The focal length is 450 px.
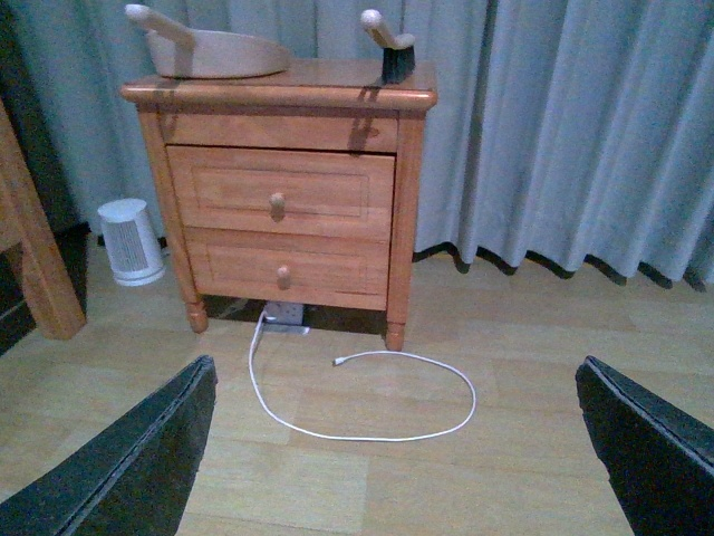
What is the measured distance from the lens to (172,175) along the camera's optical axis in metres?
0.739

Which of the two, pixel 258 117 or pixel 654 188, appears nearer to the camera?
pixel 258 117

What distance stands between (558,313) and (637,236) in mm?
235

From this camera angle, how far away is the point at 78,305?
37.26 inches

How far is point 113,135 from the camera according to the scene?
1.021 metres

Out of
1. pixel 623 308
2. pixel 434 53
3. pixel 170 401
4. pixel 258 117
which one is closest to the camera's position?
pixel 170 401

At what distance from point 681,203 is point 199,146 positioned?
935 mm

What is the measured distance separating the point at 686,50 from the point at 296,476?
3.298 feet

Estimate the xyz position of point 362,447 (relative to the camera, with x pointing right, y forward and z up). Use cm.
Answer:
(0.7, 71.4, -28.0)

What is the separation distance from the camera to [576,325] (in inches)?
39.45

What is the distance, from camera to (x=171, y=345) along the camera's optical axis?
92.4 cm

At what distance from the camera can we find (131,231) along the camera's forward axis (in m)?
1.022

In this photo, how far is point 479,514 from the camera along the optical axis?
24.69 inches

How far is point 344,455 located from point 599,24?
0.890 metres

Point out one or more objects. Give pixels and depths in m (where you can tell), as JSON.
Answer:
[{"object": "nightstand", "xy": [280, 201], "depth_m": 0.729}, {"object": "pink dustpan", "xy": [224, 57]}, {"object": "white cable", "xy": [374, 439]}, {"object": "brush", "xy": [396, 61], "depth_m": 0.686}]

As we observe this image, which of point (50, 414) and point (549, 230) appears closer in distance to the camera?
point (50, 414)

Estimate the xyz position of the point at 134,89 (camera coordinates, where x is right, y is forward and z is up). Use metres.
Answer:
(-0.331, 0.653, 0.272)

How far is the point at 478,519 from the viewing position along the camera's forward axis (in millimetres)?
620
